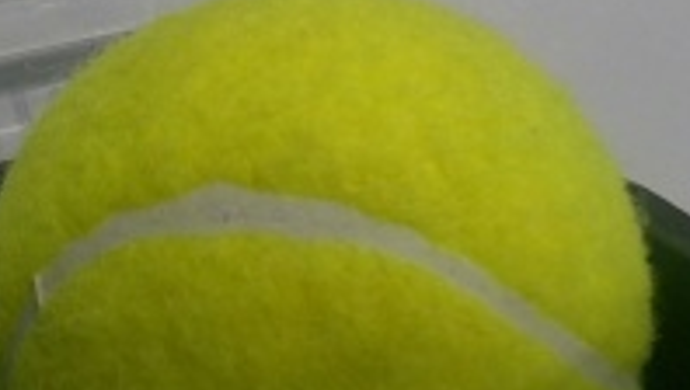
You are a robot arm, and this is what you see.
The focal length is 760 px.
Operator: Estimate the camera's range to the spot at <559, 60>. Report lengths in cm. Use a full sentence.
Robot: The camera sees the spot at <559, 60> at a depth of 27.0 cm.
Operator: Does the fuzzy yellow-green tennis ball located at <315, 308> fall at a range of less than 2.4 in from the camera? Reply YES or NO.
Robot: YES.
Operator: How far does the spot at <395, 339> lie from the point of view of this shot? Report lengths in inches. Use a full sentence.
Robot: The spot at <395, 339> has a depth from the camera of 1.9 in.
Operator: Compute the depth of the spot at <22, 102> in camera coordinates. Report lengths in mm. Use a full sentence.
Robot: The camera is separated from the spot at <22, 102> by 200 mm.
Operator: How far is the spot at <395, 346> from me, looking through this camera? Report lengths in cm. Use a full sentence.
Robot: The estimated depth of the spot at <395, 346> from the camera is 4.8 cm.
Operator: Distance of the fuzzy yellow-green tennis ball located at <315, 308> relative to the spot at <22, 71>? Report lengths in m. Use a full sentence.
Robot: The estimated distance from the fuzzy yellow-green tennis ball located at <315, 308> to the spot at <22, 71> is 0.185 m.
